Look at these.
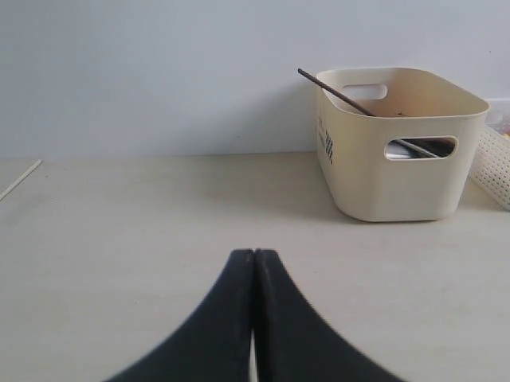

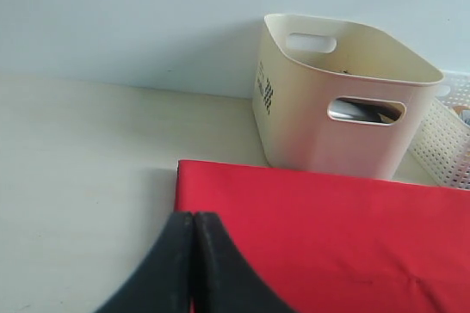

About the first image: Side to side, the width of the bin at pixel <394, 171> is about 223 millimeters.
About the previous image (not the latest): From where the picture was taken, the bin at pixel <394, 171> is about 460 millimeters away.
